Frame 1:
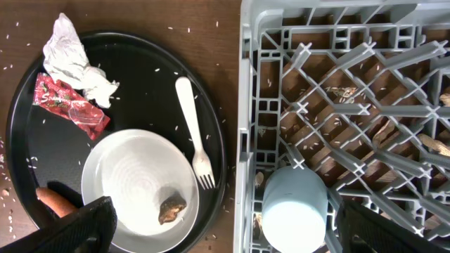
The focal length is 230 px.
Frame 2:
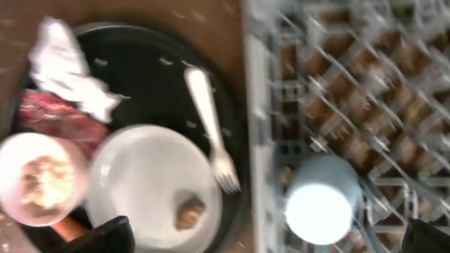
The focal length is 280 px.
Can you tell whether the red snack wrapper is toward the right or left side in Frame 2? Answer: left
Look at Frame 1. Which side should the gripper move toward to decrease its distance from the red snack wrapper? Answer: left
